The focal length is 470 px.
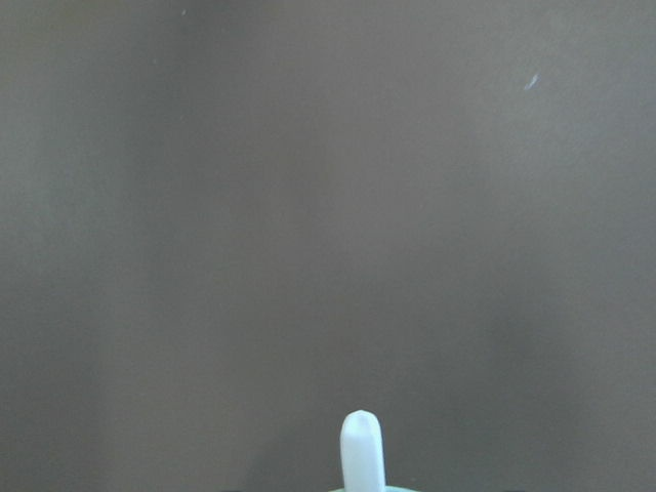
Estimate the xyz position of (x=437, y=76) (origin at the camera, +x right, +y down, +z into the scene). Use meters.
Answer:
(0.068, -0.106, 0.297)

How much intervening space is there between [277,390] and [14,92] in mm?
343

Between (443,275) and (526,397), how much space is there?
0.242 ft

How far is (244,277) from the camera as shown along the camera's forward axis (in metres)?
0.296

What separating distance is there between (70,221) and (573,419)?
1.128 ft

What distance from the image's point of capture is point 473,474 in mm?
234

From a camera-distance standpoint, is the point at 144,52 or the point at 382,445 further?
the point at 144,52

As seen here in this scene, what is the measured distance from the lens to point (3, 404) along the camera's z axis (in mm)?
319

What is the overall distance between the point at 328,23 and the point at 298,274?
7.06 inches

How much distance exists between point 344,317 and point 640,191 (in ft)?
0.560

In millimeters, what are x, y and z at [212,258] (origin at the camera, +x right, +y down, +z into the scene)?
(-75, 9, 305)

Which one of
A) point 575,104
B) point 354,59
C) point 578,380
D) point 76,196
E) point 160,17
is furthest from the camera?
point 160,17

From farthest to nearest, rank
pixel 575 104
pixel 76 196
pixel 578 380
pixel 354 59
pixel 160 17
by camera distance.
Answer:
pixel 160 17 → pixel 76 196 → pixel 354 59 → pixel 575 104 → pixel 578 380

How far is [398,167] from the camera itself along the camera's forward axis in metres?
0.288

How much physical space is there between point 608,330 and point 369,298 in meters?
0.121

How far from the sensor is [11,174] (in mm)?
375

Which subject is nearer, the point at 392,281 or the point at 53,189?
the point at 392,281

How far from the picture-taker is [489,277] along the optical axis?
10.11 inches

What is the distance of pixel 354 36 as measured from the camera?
0.322m

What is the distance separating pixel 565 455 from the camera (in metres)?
0.226

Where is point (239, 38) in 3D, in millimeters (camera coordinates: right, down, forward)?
(-66, -152, 349)

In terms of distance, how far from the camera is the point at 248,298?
291 millimetres
